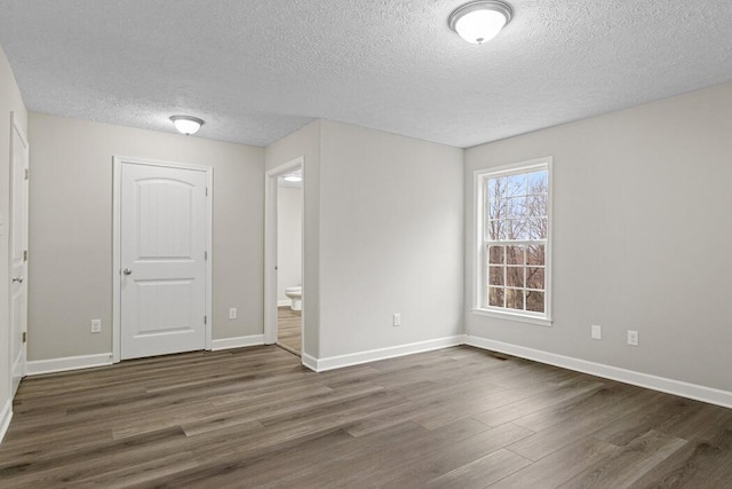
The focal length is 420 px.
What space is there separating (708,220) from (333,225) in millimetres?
3106

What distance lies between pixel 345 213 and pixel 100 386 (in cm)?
264

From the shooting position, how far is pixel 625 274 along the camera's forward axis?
12.3 ft

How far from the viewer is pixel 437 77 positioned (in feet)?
10.2

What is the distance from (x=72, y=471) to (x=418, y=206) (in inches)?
148

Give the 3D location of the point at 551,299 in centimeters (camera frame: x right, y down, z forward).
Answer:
(190, 56, 430)

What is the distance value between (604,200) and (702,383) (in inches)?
65.3

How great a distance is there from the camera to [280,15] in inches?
90.7

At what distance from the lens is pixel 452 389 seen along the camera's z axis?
3.51 m

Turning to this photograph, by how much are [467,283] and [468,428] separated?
104 inches

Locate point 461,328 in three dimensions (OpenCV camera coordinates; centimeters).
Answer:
(119, 104, 523)

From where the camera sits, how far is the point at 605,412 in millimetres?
3018

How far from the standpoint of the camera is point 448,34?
251 cm

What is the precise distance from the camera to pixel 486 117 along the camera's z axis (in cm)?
404

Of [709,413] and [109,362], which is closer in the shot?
[709,413]

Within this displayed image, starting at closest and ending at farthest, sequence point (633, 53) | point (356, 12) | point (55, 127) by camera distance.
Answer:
1. point (356, 12)
2. point (633, 53)
3. point (55, 127)

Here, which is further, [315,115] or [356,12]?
[315,115]

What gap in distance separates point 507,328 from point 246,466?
11.0 feet

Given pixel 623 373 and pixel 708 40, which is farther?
pixel 623 373

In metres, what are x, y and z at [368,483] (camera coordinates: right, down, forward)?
(0.01, 1.20, 2.11)

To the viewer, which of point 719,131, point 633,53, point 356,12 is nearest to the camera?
point 356,12

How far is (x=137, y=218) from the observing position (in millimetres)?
4449

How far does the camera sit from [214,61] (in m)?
2.86
